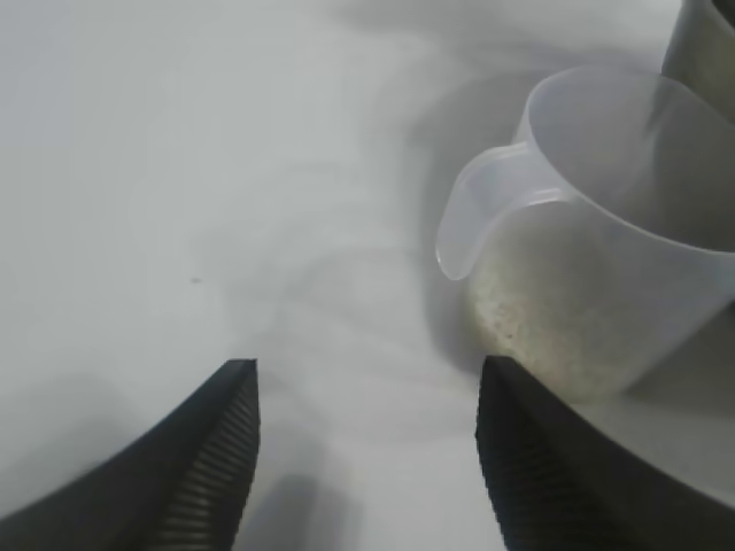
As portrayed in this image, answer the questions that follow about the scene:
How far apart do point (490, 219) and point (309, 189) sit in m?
0.110

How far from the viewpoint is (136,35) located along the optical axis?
0.277 m

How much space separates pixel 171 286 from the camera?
0.612ft

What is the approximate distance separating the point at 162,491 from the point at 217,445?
0.021 metres

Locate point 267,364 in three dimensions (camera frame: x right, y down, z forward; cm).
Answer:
(-3.2, 3.1, 17.4)

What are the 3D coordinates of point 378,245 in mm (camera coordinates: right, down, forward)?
(1, -5, 214)

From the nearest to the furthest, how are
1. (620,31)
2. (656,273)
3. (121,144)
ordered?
(656,273), (121,144), (620,31)

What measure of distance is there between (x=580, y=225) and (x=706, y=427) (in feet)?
0.336

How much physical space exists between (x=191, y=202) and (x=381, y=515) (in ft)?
0.407

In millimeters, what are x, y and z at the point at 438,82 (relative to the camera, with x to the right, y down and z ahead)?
(31, -88, 294)

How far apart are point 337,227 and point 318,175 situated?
1.14 inches

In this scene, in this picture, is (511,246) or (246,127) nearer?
(511,246)

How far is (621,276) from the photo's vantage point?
133 millimetres

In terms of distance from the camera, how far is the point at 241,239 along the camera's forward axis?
205mm

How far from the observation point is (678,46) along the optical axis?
196 millimetres

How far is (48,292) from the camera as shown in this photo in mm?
178

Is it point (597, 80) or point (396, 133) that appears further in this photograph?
point (396, 133)

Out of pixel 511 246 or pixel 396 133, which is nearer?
pixel 511 246

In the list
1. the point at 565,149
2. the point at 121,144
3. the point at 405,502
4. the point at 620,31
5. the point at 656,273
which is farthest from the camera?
the point at 620,31

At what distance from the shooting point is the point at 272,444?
6.26 inches

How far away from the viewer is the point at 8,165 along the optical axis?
20.9 cm

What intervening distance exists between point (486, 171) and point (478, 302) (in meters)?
0.064

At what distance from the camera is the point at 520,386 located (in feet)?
0.344
